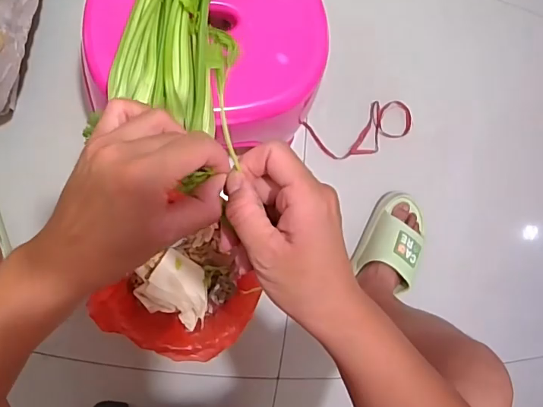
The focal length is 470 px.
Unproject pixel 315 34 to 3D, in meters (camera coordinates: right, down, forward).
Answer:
(0.057, -0.199, 0.532)

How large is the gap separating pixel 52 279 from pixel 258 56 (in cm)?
37.3

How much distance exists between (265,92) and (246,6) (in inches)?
4.21

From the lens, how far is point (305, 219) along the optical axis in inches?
10.23

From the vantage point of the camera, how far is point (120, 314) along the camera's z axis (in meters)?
0.562

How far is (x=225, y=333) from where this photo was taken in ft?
1.893

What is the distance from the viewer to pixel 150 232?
0.799ft

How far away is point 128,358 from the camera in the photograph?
72.9 centimetres

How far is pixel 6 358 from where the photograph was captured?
223 mm

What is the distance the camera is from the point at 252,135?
0.592m

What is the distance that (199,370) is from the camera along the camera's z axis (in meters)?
0.768

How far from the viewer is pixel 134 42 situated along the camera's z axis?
445 millimetres

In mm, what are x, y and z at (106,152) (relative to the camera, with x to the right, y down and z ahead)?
(-84, -26, 228)

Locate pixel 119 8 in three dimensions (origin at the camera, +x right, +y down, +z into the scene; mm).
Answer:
(-168, -222, 477)
